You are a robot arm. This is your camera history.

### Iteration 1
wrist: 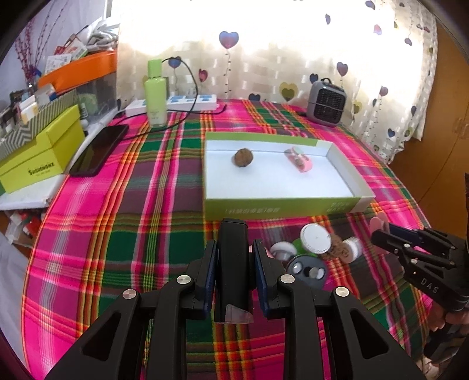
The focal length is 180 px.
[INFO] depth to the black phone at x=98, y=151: 26.1 centimeters

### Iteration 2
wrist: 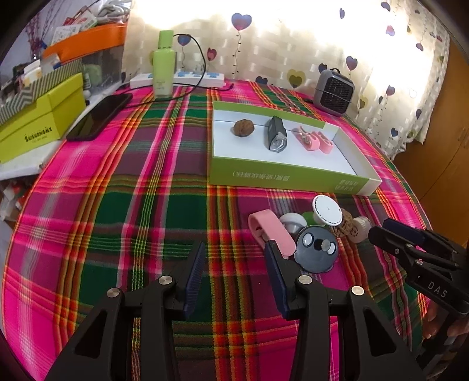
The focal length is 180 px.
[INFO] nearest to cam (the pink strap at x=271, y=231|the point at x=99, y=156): The pink strap at x=271, y=231

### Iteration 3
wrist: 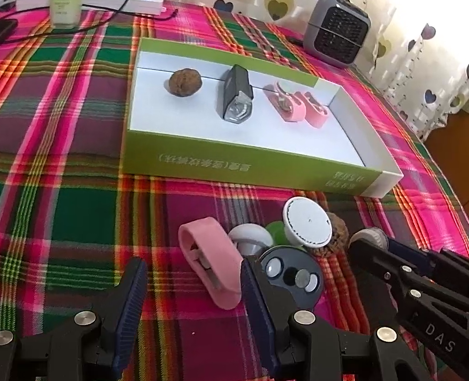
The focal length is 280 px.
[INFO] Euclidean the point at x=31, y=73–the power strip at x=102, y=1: 22.4 centimeters
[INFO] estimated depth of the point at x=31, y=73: 20.3 centimeters

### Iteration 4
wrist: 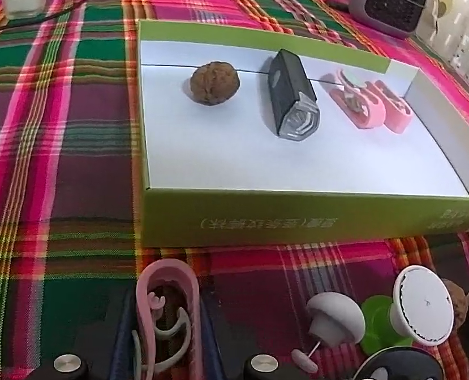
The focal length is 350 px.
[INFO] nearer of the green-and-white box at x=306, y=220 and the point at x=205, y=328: The point at x=205, y=328
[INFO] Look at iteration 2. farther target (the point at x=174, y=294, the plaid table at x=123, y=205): The plaid table at x=123, y=205
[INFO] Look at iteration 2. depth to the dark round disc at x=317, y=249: 13.8 centimeters
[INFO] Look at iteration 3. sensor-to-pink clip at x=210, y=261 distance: 13.2 centimeters
